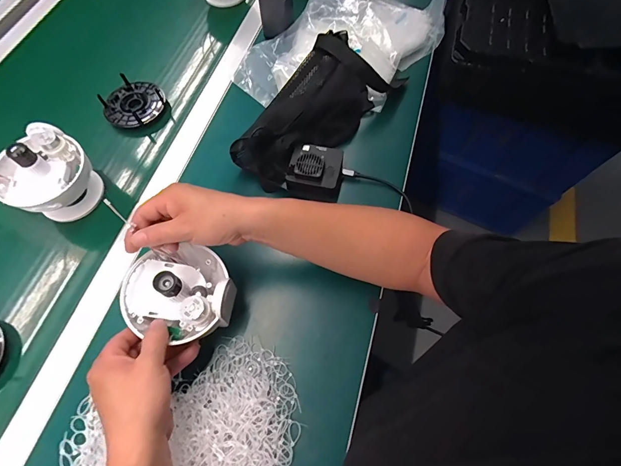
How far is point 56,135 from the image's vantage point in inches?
18.31

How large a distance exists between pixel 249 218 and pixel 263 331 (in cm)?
17.0

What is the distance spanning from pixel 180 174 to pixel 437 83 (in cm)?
62.3

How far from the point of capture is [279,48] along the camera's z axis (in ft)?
2.051

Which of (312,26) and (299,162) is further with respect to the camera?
(312,26)

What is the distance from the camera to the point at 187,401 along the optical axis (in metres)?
0.395

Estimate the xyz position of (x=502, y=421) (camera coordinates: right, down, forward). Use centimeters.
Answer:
(12.2, 11.9, 21.5)

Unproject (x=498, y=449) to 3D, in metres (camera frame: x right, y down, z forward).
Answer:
(0.114, 0.131, 0.205)

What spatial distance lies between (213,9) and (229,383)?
720 mm

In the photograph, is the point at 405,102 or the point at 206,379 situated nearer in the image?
the point at 206,379

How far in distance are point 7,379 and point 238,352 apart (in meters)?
0.296

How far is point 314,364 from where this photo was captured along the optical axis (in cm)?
42.9

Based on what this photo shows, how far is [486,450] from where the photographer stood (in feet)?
0.692

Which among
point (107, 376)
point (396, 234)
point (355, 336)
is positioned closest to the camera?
point (107, 376)

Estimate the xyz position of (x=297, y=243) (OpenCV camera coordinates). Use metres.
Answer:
(-0.014, 0.012, 0.384)

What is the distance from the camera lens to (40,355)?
18.22 inches

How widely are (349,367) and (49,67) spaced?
0.842 metres

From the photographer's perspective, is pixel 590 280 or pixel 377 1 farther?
pixel 377 1

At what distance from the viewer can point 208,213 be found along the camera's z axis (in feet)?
1.140

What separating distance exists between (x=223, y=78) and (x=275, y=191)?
0.846ft

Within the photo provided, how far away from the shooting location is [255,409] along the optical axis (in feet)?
1.293

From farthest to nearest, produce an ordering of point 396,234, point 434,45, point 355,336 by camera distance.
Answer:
point 434,45
point 355,336
point 396,234

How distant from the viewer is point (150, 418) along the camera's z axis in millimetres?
310
